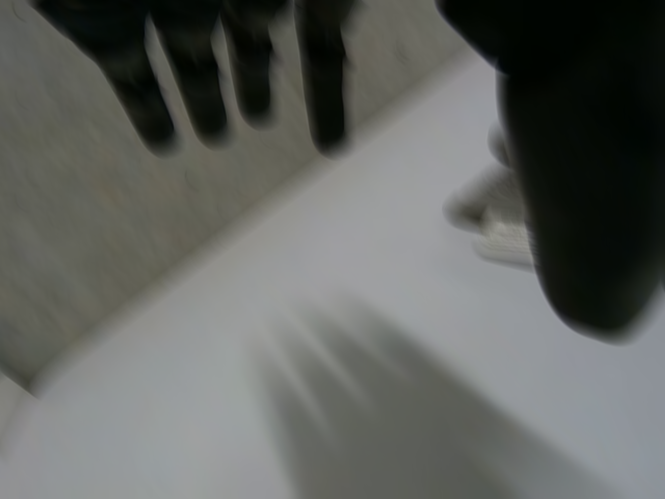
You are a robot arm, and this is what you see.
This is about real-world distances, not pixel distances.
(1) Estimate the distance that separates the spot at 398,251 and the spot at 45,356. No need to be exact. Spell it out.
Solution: twenty-one inches
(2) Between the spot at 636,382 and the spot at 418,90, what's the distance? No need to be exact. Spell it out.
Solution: twenty-five inches
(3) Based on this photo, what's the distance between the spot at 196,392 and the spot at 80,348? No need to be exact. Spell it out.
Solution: fourteen inches
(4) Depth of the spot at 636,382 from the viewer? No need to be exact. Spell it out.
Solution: seven inches
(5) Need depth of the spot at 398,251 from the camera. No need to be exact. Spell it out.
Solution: fifteen inches
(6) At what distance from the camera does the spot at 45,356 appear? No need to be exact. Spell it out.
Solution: twenty-three inches
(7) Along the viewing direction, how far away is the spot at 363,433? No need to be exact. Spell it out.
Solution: ten inches
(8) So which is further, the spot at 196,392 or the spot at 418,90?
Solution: the spot at 418,90
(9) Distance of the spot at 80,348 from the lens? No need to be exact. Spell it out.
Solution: twenty-three inches
